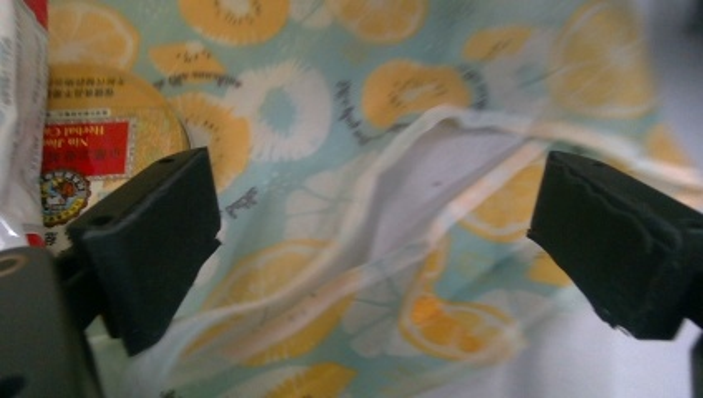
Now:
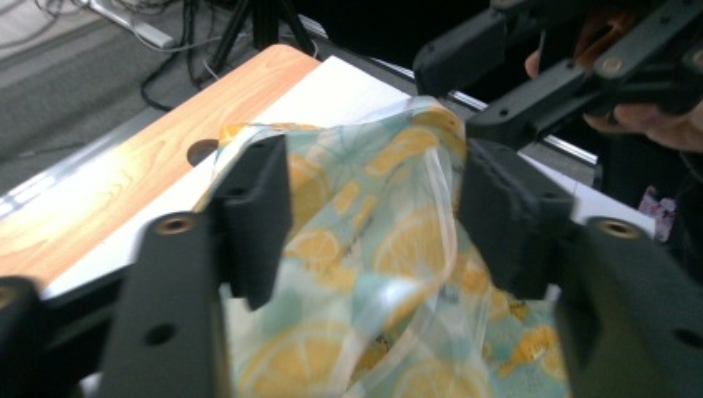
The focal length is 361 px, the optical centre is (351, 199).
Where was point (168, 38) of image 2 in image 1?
out of view
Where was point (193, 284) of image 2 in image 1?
on the gripper
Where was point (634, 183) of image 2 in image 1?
out of view
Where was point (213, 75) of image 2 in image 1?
out of view
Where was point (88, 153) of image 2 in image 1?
out of view
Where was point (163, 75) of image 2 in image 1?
out of view
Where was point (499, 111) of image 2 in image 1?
moved
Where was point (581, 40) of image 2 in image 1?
out of view
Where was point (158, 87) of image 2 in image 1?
out of view
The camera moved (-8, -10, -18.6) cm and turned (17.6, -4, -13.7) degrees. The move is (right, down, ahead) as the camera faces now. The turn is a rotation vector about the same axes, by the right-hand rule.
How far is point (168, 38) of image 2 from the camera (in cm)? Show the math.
In image 1: out of view, so can't triangulate
Depth by eye ≈ 146.8 cm
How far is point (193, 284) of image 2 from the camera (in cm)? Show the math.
In image 1: it moves with the camera, so can't triangulate
Depth by eye ≈ 6.1 cm
